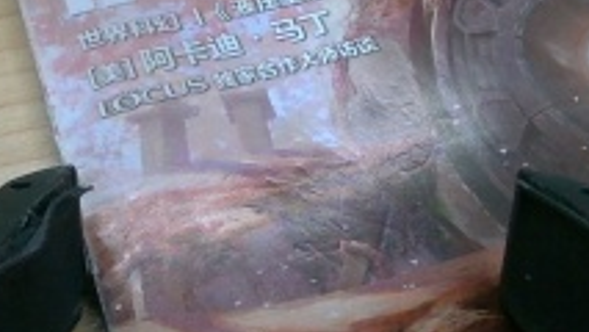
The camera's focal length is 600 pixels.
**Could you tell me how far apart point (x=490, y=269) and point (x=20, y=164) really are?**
85 mm.

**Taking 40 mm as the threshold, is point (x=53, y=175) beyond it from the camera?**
Yes.

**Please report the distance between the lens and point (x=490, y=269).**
100 mm.

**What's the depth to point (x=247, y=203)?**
98 mm.

